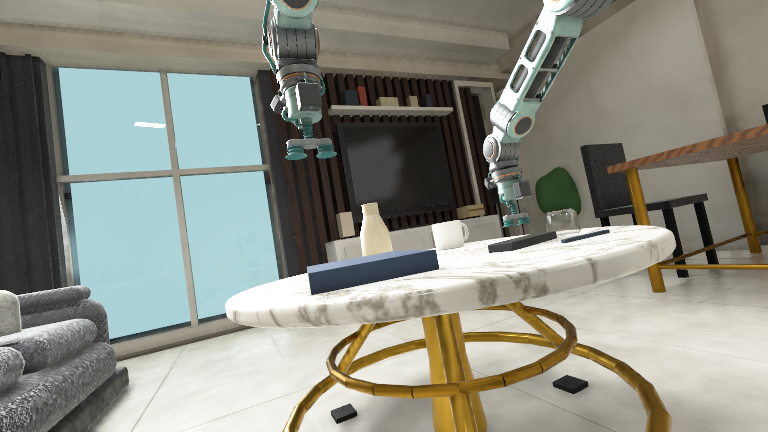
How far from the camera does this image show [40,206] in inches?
95.89

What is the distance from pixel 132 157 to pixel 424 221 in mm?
2851

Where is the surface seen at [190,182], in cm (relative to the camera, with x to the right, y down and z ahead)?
(-176.8, -30.6, 301.5)

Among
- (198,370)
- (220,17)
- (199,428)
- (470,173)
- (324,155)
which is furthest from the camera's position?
(470,173)

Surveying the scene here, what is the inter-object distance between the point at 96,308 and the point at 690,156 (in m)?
3.252

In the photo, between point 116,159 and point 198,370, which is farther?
point 116,159

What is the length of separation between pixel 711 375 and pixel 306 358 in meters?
1.609

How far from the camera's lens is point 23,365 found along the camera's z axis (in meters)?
1.064

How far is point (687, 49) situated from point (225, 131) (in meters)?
4.094

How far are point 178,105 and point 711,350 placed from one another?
3.875 meters

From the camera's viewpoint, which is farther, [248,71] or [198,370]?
[248,71]

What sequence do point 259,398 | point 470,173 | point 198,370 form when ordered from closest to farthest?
1. point 259,398
2. point 198,370
3. point 470,173

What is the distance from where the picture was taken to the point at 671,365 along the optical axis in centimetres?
104.9

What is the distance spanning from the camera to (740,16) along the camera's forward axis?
2570mm

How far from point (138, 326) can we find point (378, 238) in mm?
2700

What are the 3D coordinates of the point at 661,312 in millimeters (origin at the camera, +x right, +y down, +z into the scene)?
(1286, 447, 1529)

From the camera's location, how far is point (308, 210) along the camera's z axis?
3247 millimetres

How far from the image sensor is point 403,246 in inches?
126.45

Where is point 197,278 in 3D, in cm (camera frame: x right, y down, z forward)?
(-165.7, 55.5, 293.2)

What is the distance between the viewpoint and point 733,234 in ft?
8.527

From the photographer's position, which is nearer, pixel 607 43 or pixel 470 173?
pixel 607 43

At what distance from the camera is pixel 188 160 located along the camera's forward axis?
9.951 ft

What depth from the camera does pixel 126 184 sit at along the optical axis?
2816 mm
